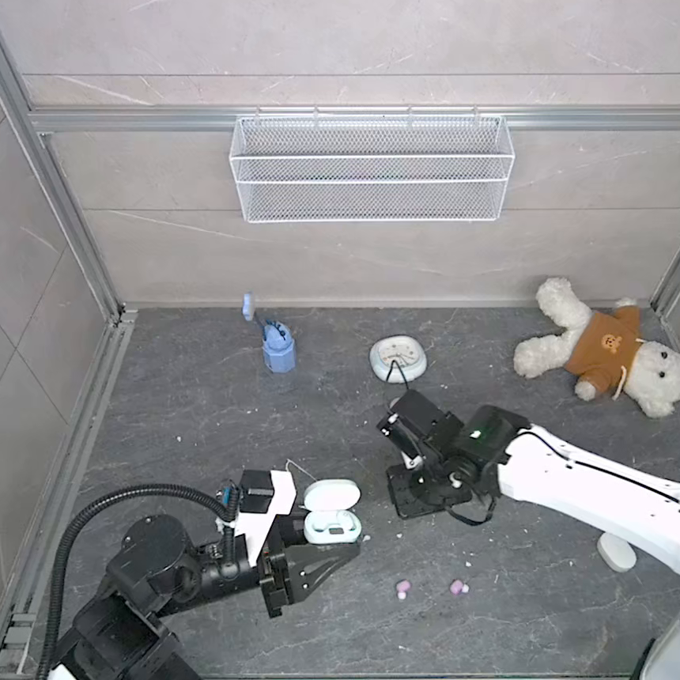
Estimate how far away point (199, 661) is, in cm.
79.4
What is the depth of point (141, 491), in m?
0.465
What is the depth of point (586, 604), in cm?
84.8
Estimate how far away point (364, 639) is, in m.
0.817
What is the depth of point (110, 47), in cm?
86.6
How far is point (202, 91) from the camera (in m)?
0.913
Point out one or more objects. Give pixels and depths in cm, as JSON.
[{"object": "white teddy bear brown shirt", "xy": [609, 349], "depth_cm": 105.7}]
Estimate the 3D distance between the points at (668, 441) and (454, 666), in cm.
55.2
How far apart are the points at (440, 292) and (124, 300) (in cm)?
68.7
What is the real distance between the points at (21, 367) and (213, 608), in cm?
50.3
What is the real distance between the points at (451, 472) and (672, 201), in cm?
80.4
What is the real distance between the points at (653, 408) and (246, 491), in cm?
81.9
